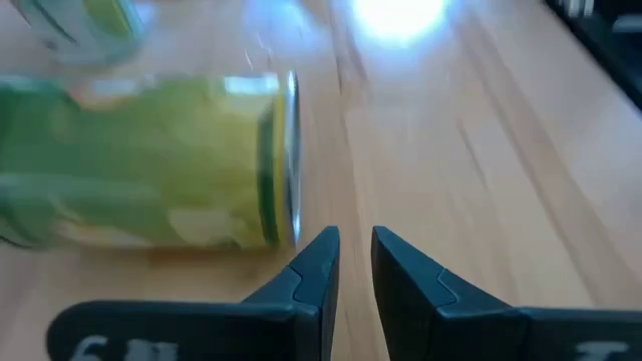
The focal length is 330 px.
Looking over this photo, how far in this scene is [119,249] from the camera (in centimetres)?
14.7

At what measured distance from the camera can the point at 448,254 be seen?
0.15 m

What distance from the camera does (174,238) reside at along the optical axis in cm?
11.1

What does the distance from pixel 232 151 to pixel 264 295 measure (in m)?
0.05

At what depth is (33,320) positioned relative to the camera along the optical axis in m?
0.13

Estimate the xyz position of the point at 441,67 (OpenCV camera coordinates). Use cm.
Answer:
(8.2, -8.1, 22.4)

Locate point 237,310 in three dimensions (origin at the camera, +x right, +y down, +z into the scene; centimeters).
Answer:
(-0.9, 1.4, 3.5)

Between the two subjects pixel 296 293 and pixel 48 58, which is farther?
pixel 48 58

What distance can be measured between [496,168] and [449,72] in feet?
0.27

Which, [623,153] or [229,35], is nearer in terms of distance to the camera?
[623,153]

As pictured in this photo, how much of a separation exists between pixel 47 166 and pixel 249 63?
0.507ft

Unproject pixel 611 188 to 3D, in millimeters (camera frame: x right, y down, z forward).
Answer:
(151, 2, 169)

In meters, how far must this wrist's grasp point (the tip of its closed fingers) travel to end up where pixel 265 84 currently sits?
0.06

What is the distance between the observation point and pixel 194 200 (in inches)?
3.98

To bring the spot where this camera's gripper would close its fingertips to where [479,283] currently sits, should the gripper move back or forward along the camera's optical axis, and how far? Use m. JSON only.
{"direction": "forward", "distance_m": 0.030}

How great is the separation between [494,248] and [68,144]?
17.0 cm

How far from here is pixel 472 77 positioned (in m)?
0.22

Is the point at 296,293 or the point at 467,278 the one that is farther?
the point at 467,278

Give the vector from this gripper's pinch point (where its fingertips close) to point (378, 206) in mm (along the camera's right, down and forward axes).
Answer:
(17, -8, 52)

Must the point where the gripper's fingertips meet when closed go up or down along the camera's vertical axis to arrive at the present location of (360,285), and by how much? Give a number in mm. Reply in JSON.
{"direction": "down", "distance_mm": 24}

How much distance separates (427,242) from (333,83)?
12.1 centimetres

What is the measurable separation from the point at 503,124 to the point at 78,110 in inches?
8.17

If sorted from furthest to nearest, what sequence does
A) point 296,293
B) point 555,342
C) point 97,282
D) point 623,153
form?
point 623,153
point 97,282
point 296,293
point 555,342

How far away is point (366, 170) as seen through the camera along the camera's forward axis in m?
0.17

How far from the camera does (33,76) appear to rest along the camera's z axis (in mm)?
220

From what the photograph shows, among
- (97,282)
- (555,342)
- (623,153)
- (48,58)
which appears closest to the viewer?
(555,342)

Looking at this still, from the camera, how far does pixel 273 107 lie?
10.4 cm
